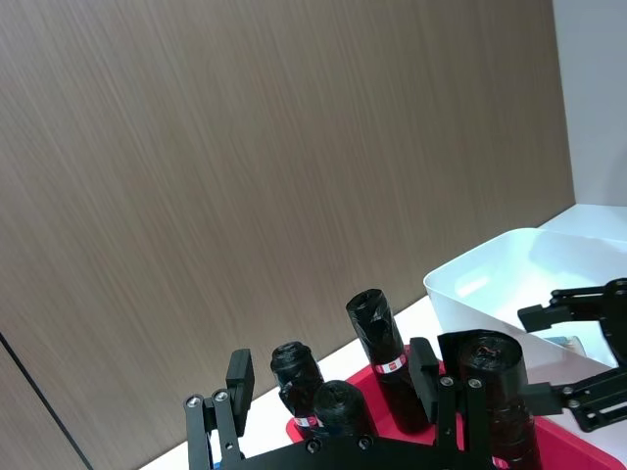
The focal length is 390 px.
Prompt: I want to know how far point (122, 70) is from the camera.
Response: About 45 centimetres.

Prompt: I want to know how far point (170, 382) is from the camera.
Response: About 51 centimetres.

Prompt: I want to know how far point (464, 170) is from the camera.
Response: About 69 centimetres.

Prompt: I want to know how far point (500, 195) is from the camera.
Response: About 74 centimetres.

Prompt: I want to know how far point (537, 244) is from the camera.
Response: About 54 centimetres.

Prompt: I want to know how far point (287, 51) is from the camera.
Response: About 53 centimetres.

